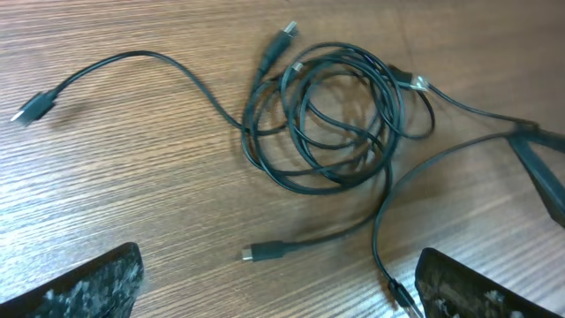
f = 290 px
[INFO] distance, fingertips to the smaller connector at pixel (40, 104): 187 millimeters.
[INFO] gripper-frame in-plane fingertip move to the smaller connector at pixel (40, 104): 153 millimeters to the left, then 25 millimeters up.
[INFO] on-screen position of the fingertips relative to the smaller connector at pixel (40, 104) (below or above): Below.
